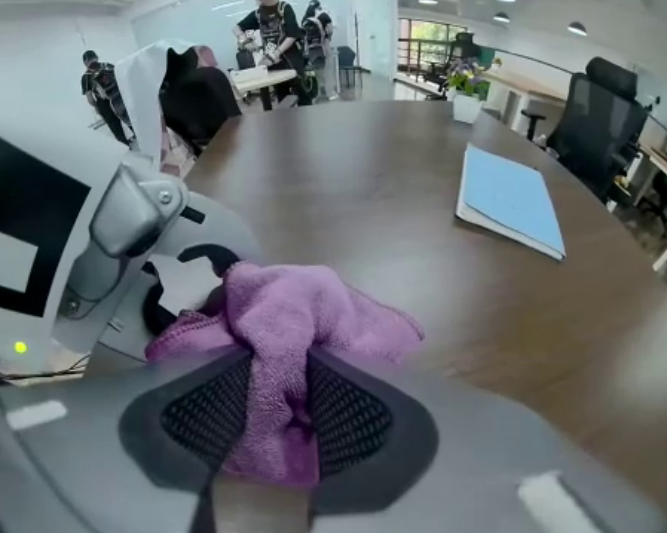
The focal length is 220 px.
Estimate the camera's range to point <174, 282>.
Roughly 20.3 cm.

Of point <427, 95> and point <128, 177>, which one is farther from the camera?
Point <427, 95>.

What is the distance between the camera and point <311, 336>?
Roughly 10.4 cm.

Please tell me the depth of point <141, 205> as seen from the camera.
Roughly 5.8 cm.

